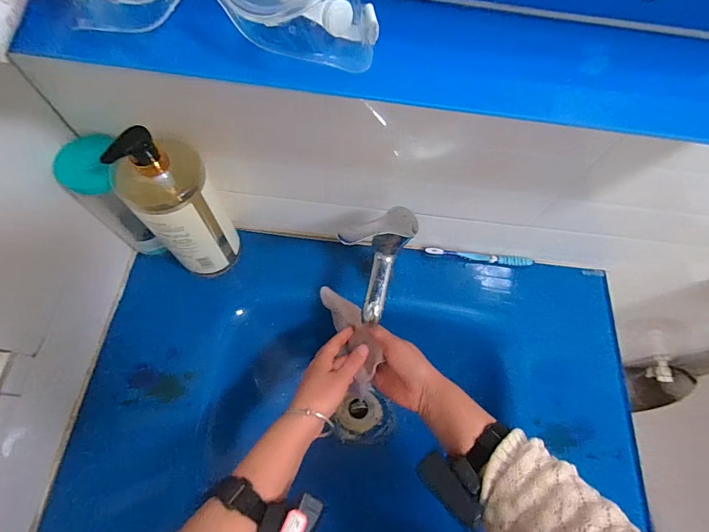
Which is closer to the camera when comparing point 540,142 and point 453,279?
point 540,142

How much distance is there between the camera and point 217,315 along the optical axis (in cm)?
58.3

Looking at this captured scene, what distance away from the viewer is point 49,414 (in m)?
0.461

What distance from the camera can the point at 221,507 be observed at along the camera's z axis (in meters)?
0.337

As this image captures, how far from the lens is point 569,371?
586 millimetres

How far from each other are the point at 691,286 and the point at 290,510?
50.17 inches

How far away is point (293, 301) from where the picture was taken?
2.022 feet

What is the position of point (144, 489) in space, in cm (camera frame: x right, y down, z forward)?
(-29.1, 31.1, 51.9)

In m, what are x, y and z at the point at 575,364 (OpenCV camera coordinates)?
(0.349, 0.156, 0.589)

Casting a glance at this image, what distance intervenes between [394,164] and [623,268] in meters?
1.111

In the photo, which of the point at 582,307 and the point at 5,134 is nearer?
the point at 5,134

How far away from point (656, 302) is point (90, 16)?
1491mm

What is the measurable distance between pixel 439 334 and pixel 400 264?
0.129 meters

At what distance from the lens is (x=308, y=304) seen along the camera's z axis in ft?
2.042

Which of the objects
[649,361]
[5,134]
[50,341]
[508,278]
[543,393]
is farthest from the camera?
[649,361]

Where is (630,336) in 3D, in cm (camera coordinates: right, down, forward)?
(94.7, 24.2, 128.4)

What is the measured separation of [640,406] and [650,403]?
0.035 meters

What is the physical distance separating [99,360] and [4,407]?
0.455 ft

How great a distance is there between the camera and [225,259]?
56.7cm

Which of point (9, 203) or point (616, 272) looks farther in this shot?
point (616, 272)

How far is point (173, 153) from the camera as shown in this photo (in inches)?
18.46

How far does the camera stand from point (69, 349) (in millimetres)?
481

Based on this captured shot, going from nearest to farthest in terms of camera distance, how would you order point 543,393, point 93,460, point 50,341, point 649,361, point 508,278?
point 50,341 < point 93,460 < point 543,393 < point 508,278 < point 649,361
